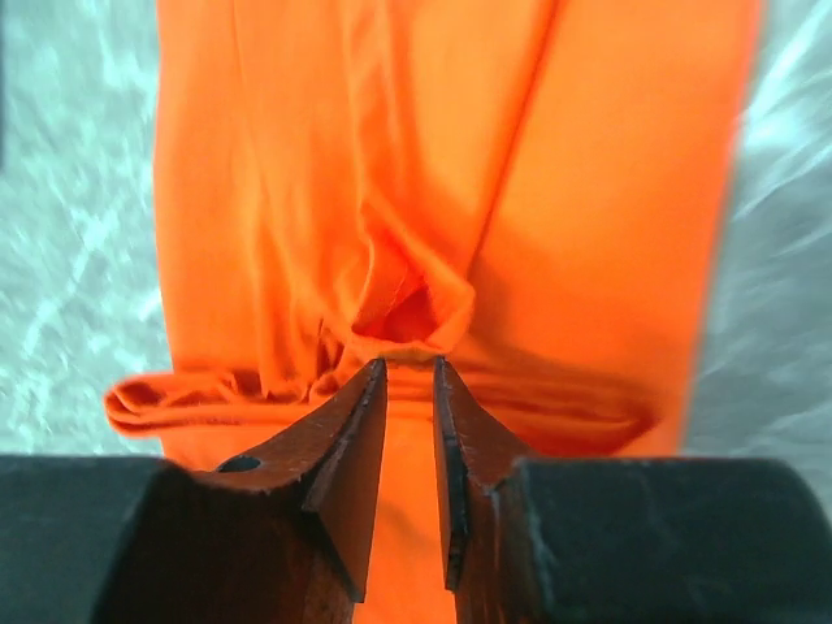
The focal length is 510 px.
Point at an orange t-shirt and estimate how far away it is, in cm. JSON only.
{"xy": [406, 181], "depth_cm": 16.3}
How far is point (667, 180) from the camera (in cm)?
14.5
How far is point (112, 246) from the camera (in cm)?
24.3
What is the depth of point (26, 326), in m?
0.283
